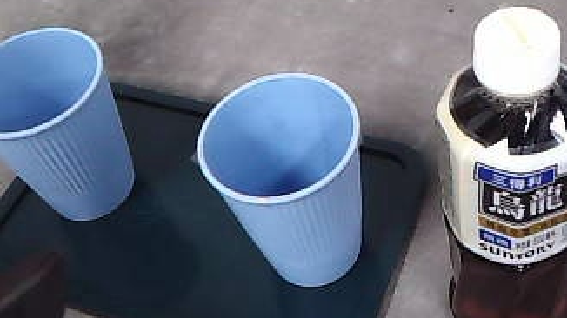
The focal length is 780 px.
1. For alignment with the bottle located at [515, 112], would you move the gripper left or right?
Right, as far as I can tell.
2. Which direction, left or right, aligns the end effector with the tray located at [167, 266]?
Pretty sure it's left.
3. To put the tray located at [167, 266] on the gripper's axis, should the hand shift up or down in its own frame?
To aim directly at the tray located at [167, 266], the end effector must shift, in its own frame, down.
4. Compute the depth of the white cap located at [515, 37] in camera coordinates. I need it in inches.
11.0 in or so.
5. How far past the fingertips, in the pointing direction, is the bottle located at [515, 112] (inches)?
Close to 6.3 in.
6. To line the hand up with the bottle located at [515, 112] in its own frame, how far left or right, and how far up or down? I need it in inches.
The sideways and vertical offset from the gripper's axis to the bottle located at [515, 112] is 2.8 in right and 1.7 in down.
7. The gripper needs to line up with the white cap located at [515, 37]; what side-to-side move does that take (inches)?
For the white cap located at [515, 37]: 2.7 in right.
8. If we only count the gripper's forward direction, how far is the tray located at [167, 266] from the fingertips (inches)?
11.6 in ahead.
